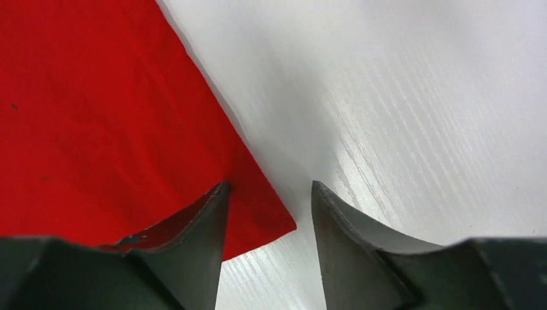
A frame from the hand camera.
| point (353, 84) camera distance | 5.5 in |
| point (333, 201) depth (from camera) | 4.3 in |
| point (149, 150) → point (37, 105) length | 2.5 in |
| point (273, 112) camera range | 5.7 in |
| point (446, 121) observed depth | 5.5 in |
